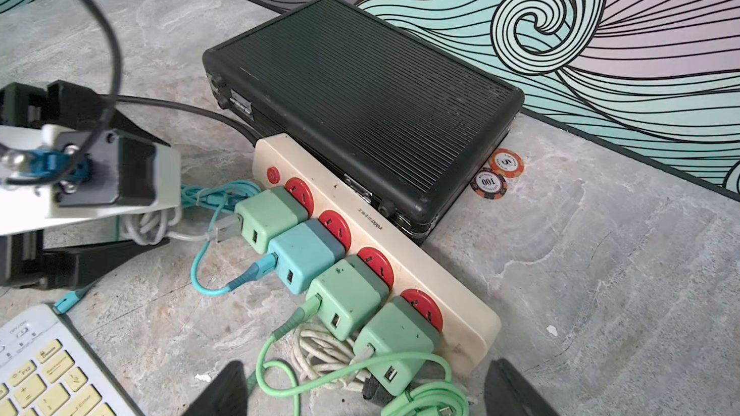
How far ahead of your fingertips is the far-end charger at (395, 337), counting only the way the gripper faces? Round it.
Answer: ~4 inches.
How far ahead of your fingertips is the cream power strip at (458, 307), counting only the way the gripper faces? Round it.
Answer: ~5 inches.
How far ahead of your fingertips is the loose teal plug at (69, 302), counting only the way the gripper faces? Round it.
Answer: ~5 inches.
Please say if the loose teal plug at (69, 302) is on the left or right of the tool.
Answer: Left.
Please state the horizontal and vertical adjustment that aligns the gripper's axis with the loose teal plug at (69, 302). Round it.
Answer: It's 9 inches left and 4 inches down in the gripper's frame.
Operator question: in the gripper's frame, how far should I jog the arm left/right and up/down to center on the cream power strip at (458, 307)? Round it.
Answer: Right 3 inches and down 4 inches.
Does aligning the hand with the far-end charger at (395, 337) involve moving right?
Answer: Yes.
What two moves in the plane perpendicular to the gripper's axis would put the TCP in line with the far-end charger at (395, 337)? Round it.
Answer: Right 1 inch and down 4 inches.
